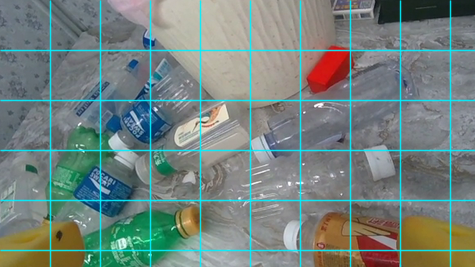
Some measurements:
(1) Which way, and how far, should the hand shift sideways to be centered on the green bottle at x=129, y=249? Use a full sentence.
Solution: The lateral shift required before the jaws line up with the green bottle at x=129, y=249 is 11.5 cm to the left.
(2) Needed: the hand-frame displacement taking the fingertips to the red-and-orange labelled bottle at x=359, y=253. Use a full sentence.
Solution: The TCP reaches the red-and-orange labelled bottle at x=359, y=253 after a tool-frame translation of 9.2 cm to the right, 12.6 cm down and 10.3 cm forward.
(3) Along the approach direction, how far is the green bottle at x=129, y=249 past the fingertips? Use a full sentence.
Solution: The forward distance from the fingertips along the gripper's pointing direction to the green bottle at x=129, y=249 is 17.6 cm.
